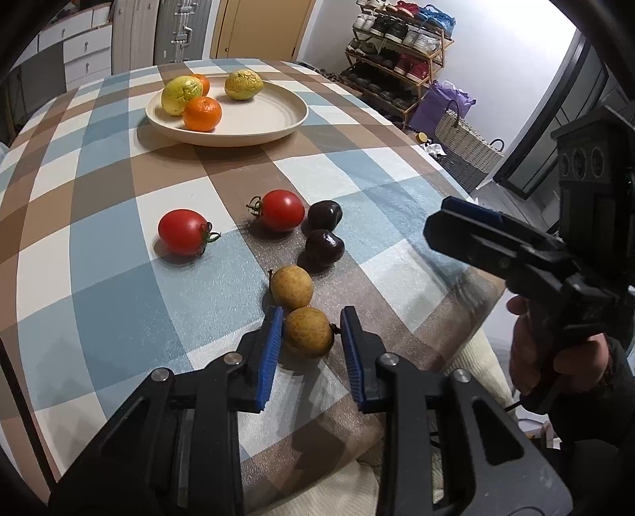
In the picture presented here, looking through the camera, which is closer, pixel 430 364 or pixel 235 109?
pixel 430 364

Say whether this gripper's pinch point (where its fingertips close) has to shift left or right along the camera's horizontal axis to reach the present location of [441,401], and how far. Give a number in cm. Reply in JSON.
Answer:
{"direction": "right", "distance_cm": 4.2}

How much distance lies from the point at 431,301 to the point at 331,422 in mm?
156

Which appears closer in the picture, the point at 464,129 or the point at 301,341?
the point at 301,341

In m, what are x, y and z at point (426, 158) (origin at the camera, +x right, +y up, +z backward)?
(0.239, 0.187, -0.444)

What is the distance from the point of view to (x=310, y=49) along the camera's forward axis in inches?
90.90

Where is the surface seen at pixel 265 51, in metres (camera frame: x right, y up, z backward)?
(-0.544, 2.305, -2.128)

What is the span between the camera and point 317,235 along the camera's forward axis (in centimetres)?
19.8

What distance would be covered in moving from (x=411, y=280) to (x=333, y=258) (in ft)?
0.31

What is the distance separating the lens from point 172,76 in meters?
0.39

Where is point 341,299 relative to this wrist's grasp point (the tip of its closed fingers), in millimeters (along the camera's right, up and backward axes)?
(25, -7, -68)

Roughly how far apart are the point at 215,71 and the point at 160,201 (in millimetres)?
477

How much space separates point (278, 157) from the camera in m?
0.29

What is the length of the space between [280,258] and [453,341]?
0.624 feet

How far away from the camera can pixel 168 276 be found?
16.5 centimetres

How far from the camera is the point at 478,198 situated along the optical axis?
67.17 inches

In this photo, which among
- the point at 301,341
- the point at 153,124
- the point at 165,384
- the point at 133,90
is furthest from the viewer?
the point at 133,90

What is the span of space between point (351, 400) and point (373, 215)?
0.20m

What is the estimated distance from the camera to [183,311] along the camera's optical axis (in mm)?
154

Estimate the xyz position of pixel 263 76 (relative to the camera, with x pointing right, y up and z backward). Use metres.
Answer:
(-0.119, 0.425, -0.485)

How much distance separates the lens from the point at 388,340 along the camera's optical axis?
0.614 ft

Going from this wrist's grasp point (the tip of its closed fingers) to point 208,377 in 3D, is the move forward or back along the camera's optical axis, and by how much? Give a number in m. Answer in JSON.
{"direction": "back", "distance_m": 0.067}

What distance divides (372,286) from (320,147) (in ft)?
0.72

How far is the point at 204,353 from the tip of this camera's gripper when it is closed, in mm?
81

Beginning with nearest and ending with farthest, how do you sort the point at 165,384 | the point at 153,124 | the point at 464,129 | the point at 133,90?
the point at 165,384
the point at 153,124
the point at 133,90
the point at 464,129

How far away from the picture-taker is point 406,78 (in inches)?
57.39

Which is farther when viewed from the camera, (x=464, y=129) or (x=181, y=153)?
(x=464, y=129)
